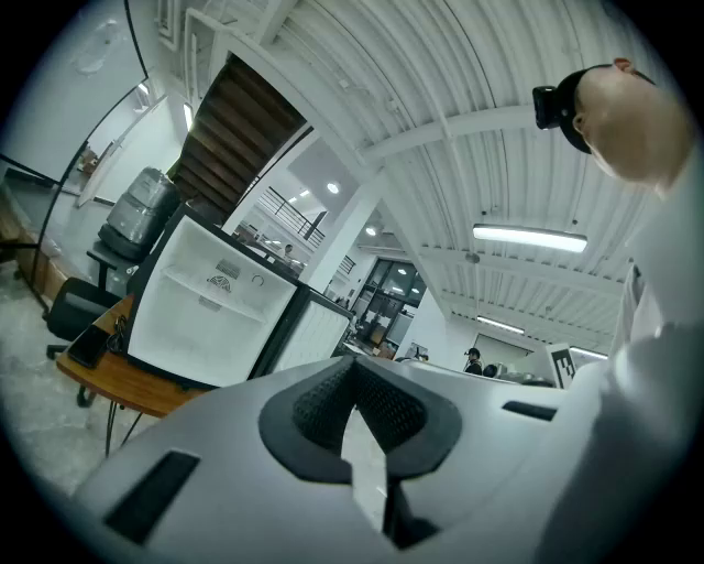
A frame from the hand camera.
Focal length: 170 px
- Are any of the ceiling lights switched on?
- Yes, several are lit.
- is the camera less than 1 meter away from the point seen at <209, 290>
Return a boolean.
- True
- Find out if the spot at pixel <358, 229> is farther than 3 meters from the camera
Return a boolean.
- False
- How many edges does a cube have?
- A cube has twelve edges.
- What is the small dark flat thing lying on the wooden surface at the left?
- It looks like a black smartphone lying on the wooden tabletop.
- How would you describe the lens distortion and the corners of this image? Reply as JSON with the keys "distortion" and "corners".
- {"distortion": "strong fisheye curve", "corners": "black"}
